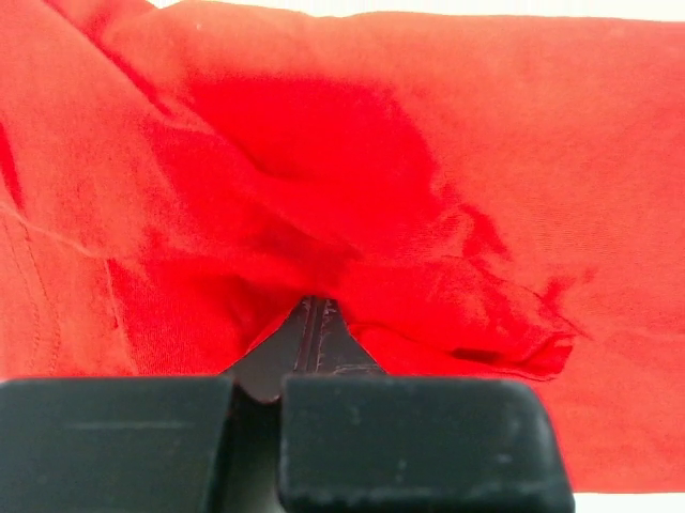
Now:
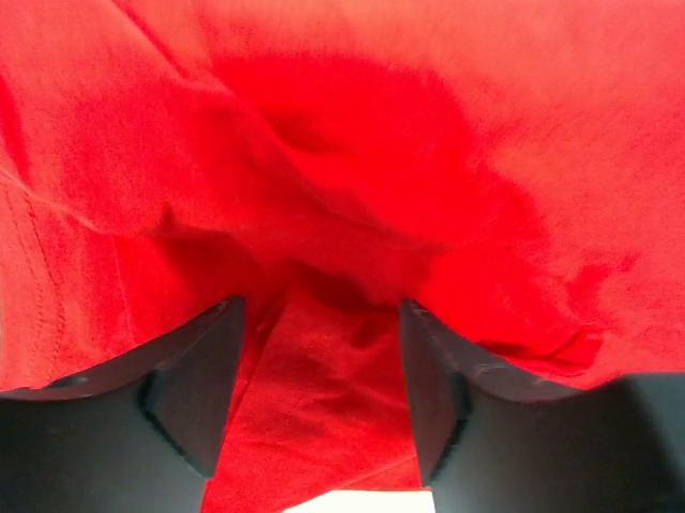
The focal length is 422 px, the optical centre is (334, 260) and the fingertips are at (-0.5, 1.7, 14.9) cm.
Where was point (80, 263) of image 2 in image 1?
[75, 284]
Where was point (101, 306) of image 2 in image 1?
[95, 324]
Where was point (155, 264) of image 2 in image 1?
[146, 284]
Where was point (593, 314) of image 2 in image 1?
[562, 322]
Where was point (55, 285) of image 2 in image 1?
[50, 305]
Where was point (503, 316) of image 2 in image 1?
[476, 326]
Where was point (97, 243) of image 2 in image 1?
[91, 266]
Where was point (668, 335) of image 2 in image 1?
[634, 339]
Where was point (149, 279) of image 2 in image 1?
[141, 299]
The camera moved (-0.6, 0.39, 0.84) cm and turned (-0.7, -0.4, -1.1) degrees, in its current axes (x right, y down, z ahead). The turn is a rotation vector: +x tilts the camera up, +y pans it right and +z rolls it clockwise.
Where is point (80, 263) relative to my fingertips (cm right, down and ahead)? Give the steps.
Same point in image 1: (75, 284)
Lens distortion: small
With the camera's turn undone = (75, 284) rotated by (0.7, 0.4, 1.1) degrees = (79, 274)
Shift in y = 274 - 263 = 11 px
Pixels from centre = 274 - 260 = 14 px
Depth = (focal length * move down - pixels from centre * move ahead) / shift = (422 * 0.39 - 14 * 0.84) / 11 = (164.58 - 11.76) / 11 = 152.82 / 11 = 13.9 cm
Right of the camera = (x - centre x) * depth / focal length = (80 - 334) * 13.9 / 422 = -8.4 cm
Down from the camera = (y - centre y) * depth / focal length = (263 - 260) * 13.9 / 422 = 0.1 cm
Offset = (right, down, depth) - fingertips = (-8.4, 0.1, 13.9) - (-0.5, 1.7, 14.9) = (-7.9, -1.6, -1.0) cm
If I closed now, would that point be between the fingertips? no
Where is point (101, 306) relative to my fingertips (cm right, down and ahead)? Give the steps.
Same point in image 1: (95, 324)
Lens distortion: small
With the camera's turn undone = (95, 324) rotated by (0.7, 0.4, 1.1) degrees = (98, 314)
Shift in y = 314 - 306 = 8 px, too small to triangulate
Estimated depth ~ 15.1 cm
Right of the camera = (x - centre x) * depth / focal length = (101 - 334) * 15.1 / 422 = -8.3 cm
Down from the camera = (y - centre y) * depth / focal length = (306 - 260) * 15.1 / 422 = 1.6 cm
Offset = (right, down, depth) - fingertips = (-8.3, 1.6, 15.1) - (-0.5, 1.7, 14.9) = (-7.8, -0.1, 0.2) cm
If I closed now, would that point be between the fingertips? no
